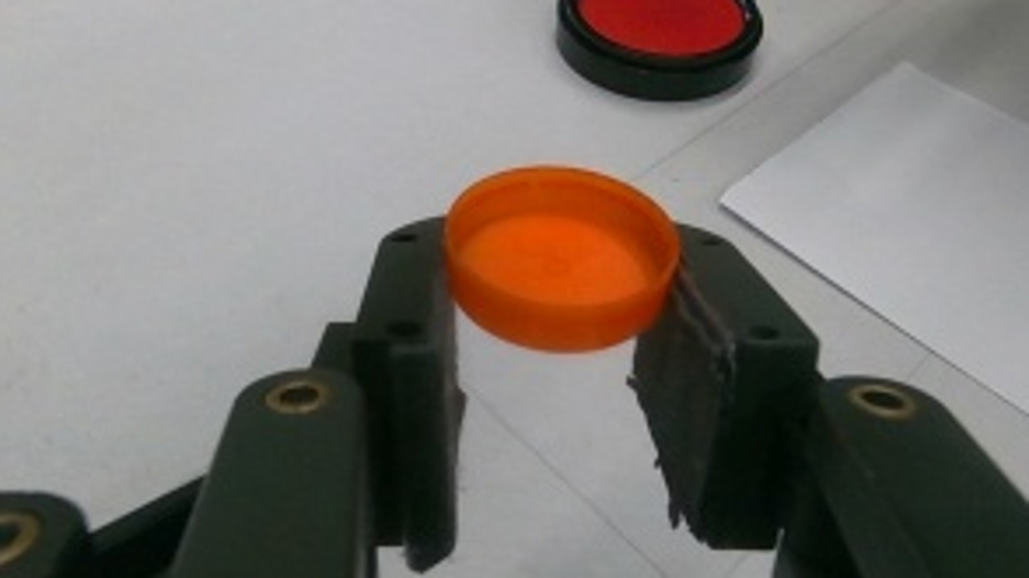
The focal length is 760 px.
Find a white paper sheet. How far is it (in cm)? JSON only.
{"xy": [985, 271], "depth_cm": 20.7}
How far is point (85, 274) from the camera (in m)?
0.196
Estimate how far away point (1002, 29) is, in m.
0.277
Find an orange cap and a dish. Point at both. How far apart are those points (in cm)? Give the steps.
Orange cap: at (561, 253), depth ≈ 10.8 cm
Dish: at (663, 22), depth ≈ 25.1 cm
Difference across the image ≈ 10.7 cm
Depth difference = 25.1 - 10.8 = 14.3 cm
Straight-line distance = √(difference across the image² + depth difference²) = √(10.7² + 14.3²) = 17.9 cm
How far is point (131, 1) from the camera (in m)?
0.269
